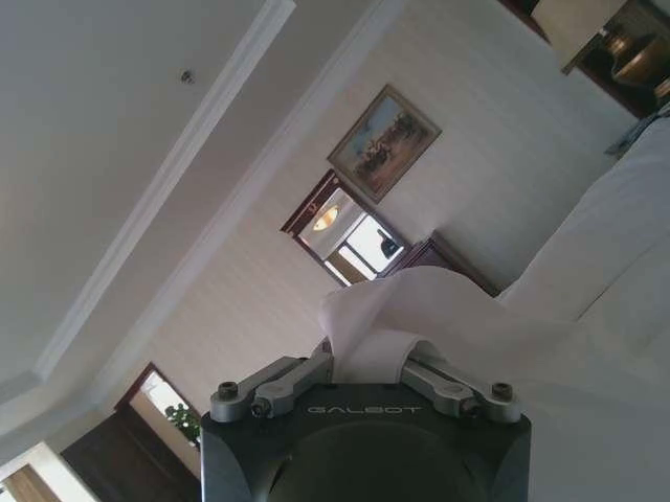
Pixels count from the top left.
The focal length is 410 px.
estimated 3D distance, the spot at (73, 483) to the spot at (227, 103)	404.6 centimetres
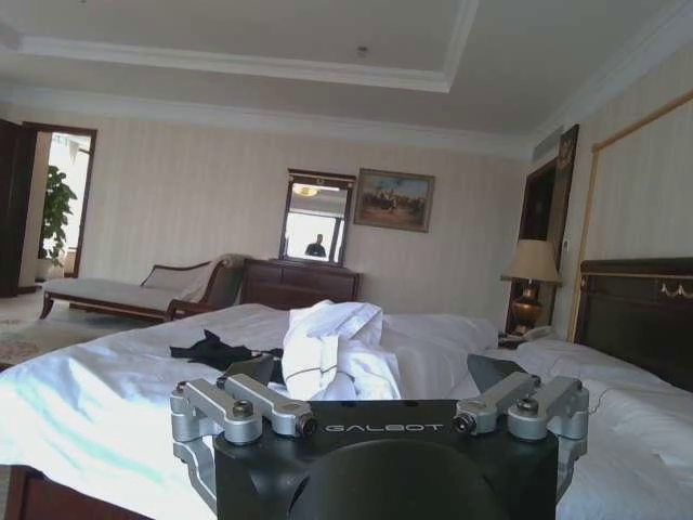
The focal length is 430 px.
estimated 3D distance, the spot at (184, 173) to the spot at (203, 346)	377.5 centimetres
